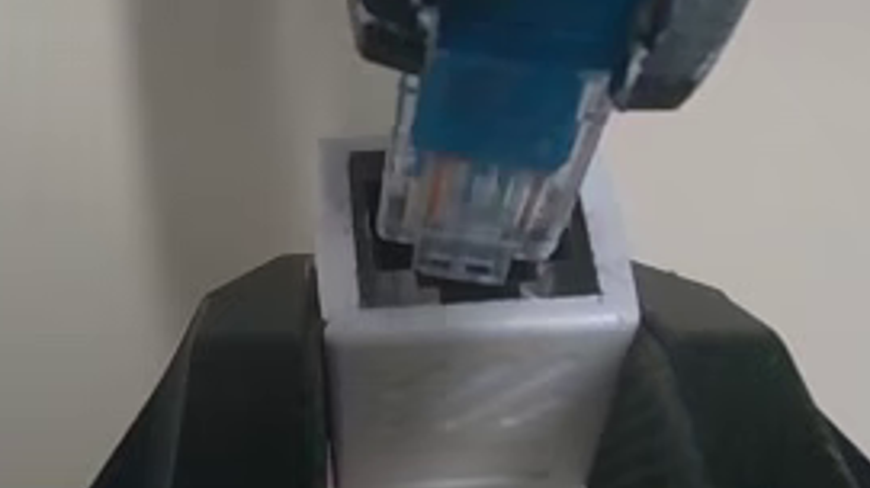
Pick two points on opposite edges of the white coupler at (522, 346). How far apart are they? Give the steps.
Actual span ≈ 2.0 cm
Opposite edges: (324, 357), (635, 340)
Span in pixels = √((635 - 324)² + (357 - 340)²) = 311 px
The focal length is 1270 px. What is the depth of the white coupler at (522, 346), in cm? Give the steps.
Depth = focal length × actual span / span in pixels = 1270 × 2.0 / 311 = 8.2 cm
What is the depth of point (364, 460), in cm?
8.9
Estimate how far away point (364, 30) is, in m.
0.07
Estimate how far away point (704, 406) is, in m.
0.07
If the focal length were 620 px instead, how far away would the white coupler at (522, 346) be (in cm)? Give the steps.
Depth = focal length × actual span / span in pixels = 620 × 2.0 / 311 = 4.0 cm
